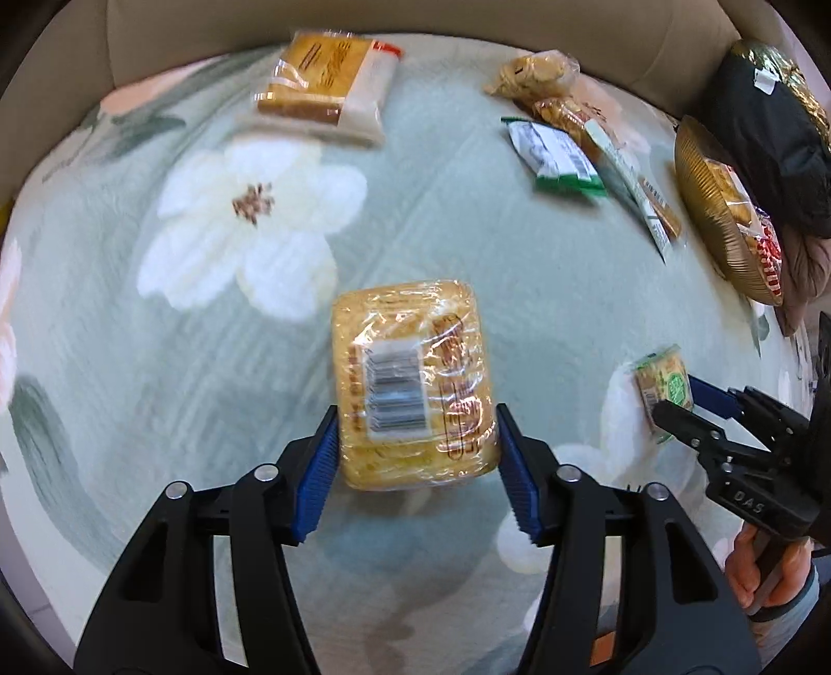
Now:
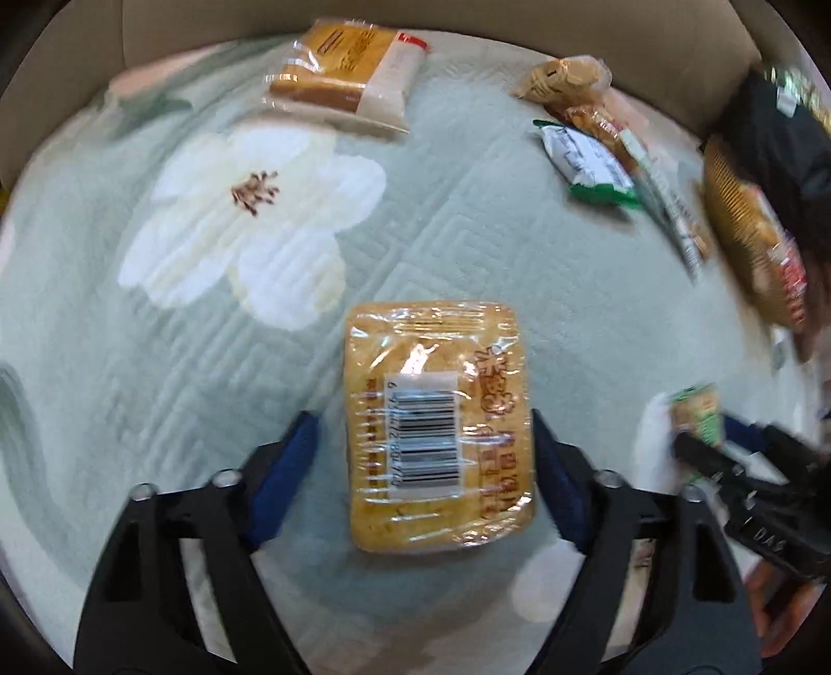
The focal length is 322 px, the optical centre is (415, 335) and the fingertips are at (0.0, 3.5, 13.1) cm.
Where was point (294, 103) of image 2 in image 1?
[281, 119]
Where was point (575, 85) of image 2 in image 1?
[541, 81]
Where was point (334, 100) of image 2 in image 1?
[317, 114]
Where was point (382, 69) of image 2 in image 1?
[359, 81]
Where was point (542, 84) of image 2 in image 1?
[511, 81]
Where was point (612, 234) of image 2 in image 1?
[578, 220]
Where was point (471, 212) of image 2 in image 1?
[444, 209]
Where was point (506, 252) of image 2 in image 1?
[476, 242]
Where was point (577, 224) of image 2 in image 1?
[544, 212]
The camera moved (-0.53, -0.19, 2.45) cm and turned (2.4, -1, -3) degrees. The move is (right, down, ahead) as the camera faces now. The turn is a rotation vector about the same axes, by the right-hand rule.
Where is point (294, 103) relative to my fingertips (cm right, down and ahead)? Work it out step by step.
Same point in image 1: (281, 119)
Lens distortion: too large to triangulate
Depth ≈ 13.9 cm
Right of the camera ≈ -6.9 cm
Down from the camera ≈ -13.3 cm
Offset = (right, down, depth) − fingertips = (-6.9, -13.3, 13.9) − (0.0, 3.5, 13.1) = (-6.9, -16.8, 0.8) cm
Is that point where the fingertips would close? no
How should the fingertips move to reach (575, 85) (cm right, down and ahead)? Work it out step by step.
Same point in image 1: (541, 81)
Lens distortion: too large to triangulate
Depth ≈ 16.8 cm
Right of the camera ≈ 12.3 cm
Down from the camera ≈ -19.3 cm
Offset = (right, down, depth) − fingertips = (12.3, -19.3, 16.8) − (0.0, 3.5, 13.1) = (12.3, -22.8, 3.7) cm
Is that point where the fingertips would close? no
